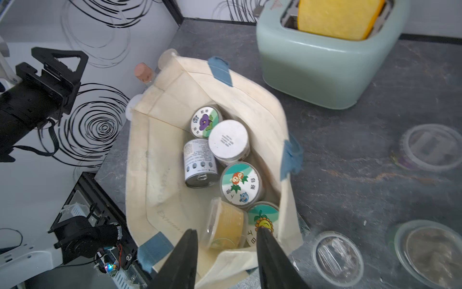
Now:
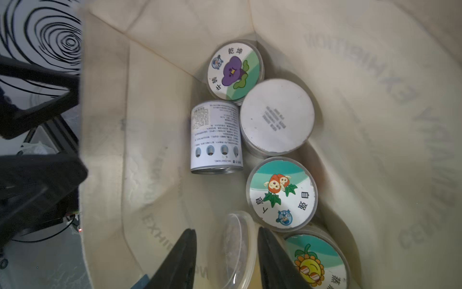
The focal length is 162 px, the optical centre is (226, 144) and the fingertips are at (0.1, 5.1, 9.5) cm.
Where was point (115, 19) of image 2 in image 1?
[143, 110]
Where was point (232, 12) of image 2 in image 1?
[196, 95]
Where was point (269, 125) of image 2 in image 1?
[224, 144]
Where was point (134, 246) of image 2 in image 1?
[153, 223]
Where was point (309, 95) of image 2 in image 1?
[243, 124]
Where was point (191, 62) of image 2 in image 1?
[180, 122]
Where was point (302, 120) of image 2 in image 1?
[241, 138]
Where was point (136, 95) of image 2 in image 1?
[152, 141]
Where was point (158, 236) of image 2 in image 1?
[167, 220]
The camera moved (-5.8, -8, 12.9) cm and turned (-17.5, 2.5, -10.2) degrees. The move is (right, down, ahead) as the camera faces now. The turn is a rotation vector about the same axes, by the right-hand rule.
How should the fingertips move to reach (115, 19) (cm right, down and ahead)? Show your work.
Same point in image 1: (143, 110)
Lens distortion: small, but non-square pixels can throw off triangulation
Estimated depth ≈ 12.6 cm
Right of the camera ≈ -8.7 cm
Down from the camera ≈ -9.1 cm
From the fingertips = (right, down, depth) - fingertips = (-8.7, -9.1, 12.6) - (0.1, 5.1, 9.5) = (-8.8, -14.2, 3.1) cm
Between the fingers? no
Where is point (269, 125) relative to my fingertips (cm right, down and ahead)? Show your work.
Same point in image 1: (224, 144)
Lens distortion: small
With the camera's turn undone = (224, 144) rotated by (17.5, -2.5, 10.2) degrees = (221, 92)
Disparity in x = 221 - 269 = -48 px
Pixels from centre = 221 - 226 = -5 px
Depth = (focal length · move right - pixels from centre · move ahead) / disparity = (162 · (-5.8) - (-5) · 12.9) / (-48) = (-939.6 - (-64.5)) / (-48) = -875.1 / (-48) = 18.2 cm
Right of the camera = (x - centre x) · depth / focal length = (269 - 226) · 18.2 / 162 = 4.8 cm
Down from the camera = (y - centre y) · depth / focal length = (125 - 144) · 18.2 / 162 = -2.1 cm
From the fingertips = (right, down, depth) - fingertips = (4.8, -2.1, 18.2) - (0.1, 5.1, 9.5) = (4.7, -7.2, 8.7) cm
Between the fingers? no
